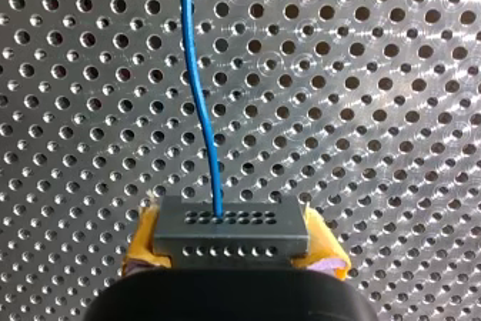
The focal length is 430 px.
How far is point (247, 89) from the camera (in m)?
0.267
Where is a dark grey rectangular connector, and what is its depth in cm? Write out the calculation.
Position in the image: (257, 237)
Edge pixels: (154, 232), (307, 232)
Size in pixels = 307 − 154 = 153 px
True size ≈ 4.1 cm
Depth = focal length × true size / size in pixels = 430 × 4.1 / 153 = 11.5 cm
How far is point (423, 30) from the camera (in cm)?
25.0
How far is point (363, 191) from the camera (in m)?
0.291
